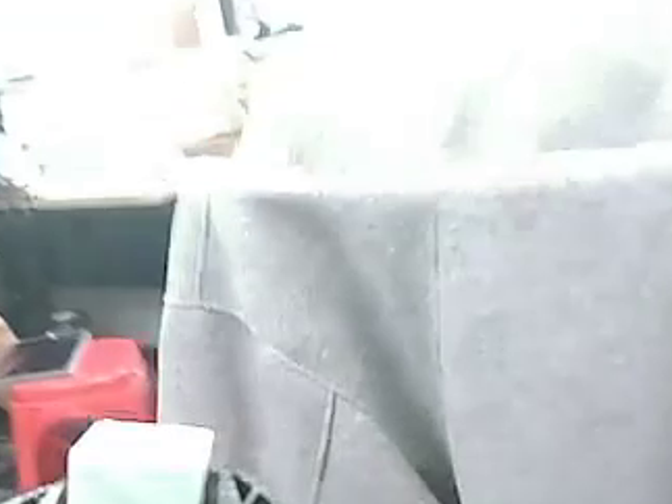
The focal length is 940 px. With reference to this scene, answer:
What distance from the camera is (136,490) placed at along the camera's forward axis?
4.78 inches

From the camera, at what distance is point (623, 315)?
52.3cm

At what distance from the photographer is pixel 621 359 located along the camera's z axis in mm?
524

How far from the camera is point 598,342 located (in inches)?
20.74
